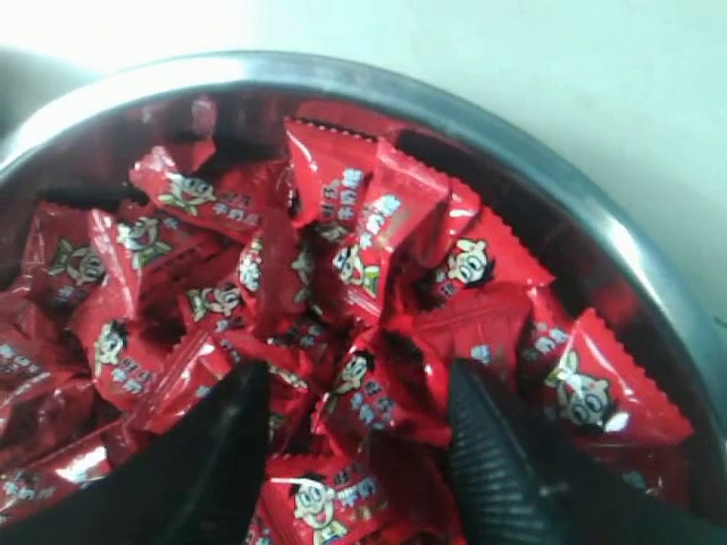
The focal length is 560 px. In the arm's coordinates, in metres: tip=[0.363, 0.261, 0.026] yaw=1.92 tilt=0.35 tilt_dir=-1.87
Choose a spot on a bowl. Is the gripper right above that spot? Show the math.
Bowl: at (72, 153)
Spot straight below the gripper: (370, 381)
Error right in the picture ≈ -0.080 m
Error up in the picture ≈ 0.050 m
Picture right, in the arm's axes = (cos(yaw), sin(yaw)) = (cos(1.92), sin(1.92)) = (-0.342, 0.940)
Picture up, in the arm's axes = (-sin(yaw), cos(yaw)) = (-0.940, -0.342)
Move = error right · picture right + error up · picture up = -0.080 · (-0.342, 0.940) + 0.050 · (-0.940, -0.342) = (-0.020, -0.092) m
Goal = tip + move = (0.363, 0.261) + (-0.020, -0.092) = (0.343, 0.169) m
Length of the move = √((-0.020)² + (-0.092)²) = 0.094 m
Lined up (within 0.02 m)? 0.094 ≥ 0.02, so no
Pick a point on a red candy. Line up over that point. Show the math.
Red candy: at (599, 394)
Spot straight below the gripper: (370, 381)
Error right in the picture ≈ 0.049 m
Error up in the picture ≈ 0.002 m
Picture right, in the arm's axes = (cos(yaw), sin(yaw)) = (cos(1.92), sin(1.92)) = (-0.342, 0.940)
Picture up, in the arm's axes = (-sin(yaw), cos(yaw)) = (-0.940, -0.342)
Move = error right · picture right + error up · picture up = 0.049 · (-0.342, 0.940) + 0.002 · (-0.940, -0.342) = (-0.019, 0.045) m
Goal = tip + move = (0.363, 0.261) + (-0.019, 0.045) = (0.344, 0.306) m
Length of the move = √((-0.019)² + 0.045²) = 0.049 m
Lined up already (within 0.02 m)? 0.049 ≥ 0.02, so no
